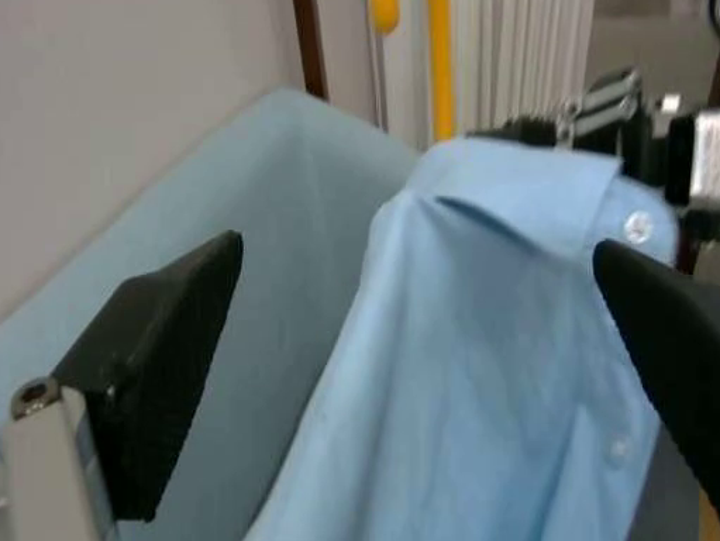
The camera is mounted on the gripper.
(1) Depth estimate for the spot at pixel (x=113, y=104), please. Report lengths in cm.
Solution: From the lens, the spot at pixel (x=113, y=104) is about 59.9 centimeters away.
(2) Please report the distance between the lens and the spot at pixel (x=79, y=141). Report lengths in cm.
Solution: The spot at pixel (x=79, y=141) is at a depth of 56.3 centimeters.
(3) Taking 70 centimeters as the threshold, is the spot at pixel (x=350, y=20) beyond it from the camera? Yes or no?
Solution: yes
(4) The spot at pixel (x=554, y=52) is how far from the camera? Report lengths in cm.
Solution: The z-distance from the camera to the spot at pixel (x=554, y=52) is 92.1 centimeters.
